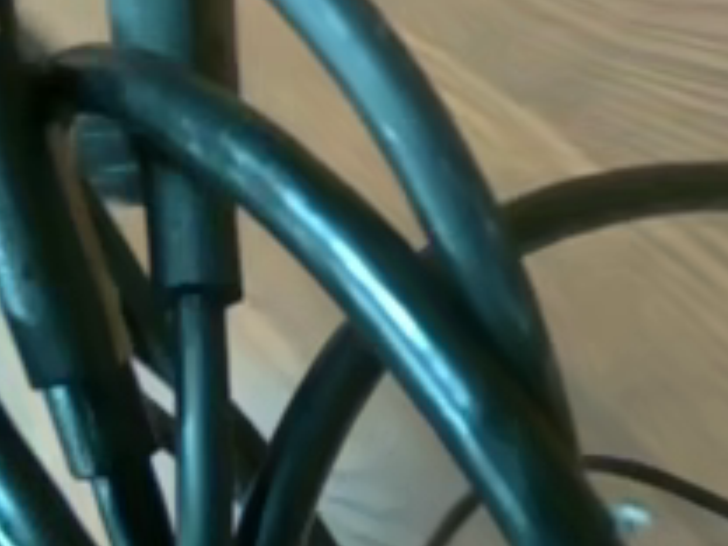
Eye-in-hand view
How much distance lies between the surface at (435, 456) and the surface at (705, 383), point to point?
roughly 12.4 cm

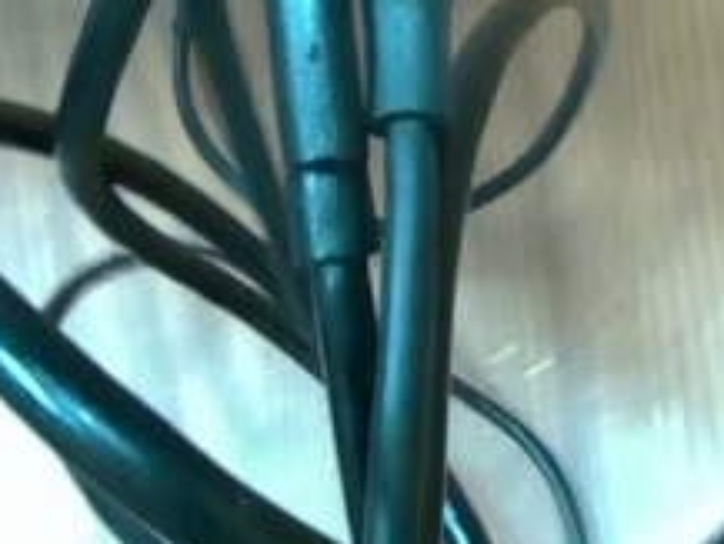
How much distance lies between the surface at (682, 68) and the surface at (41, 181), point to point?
roughly 19.8 cm

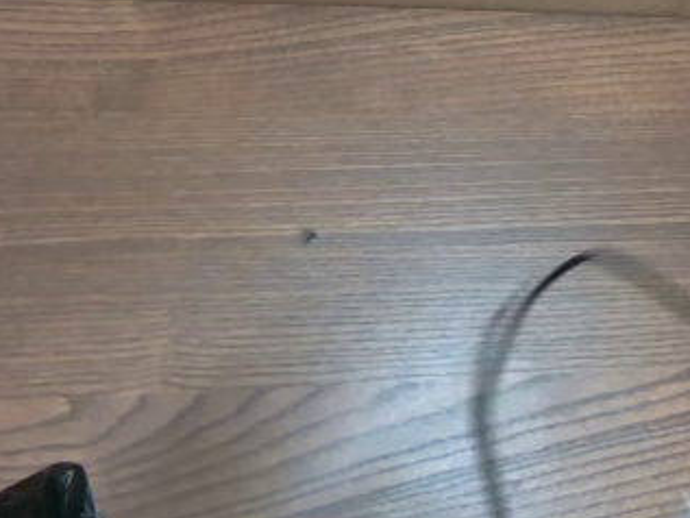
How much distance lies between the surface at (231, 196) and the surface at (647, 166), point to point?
roughly 27.2 cm

